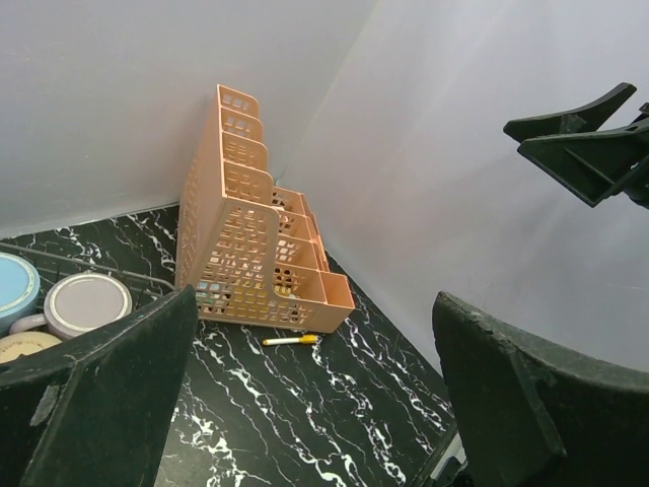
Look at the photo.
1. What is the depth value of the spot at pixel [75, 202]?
approx. 69.8 cm
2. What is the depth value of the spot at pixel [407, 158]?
approx. 85.5 cm
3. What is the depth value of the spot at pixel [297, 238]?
approx. 83.7 cm
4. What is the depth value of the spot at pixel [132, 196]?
approx. 78.2 cm
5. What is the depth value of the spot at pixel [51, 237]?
approx. 66.7 cm
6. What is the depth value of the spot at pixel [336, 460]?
approx. 63.1 cm
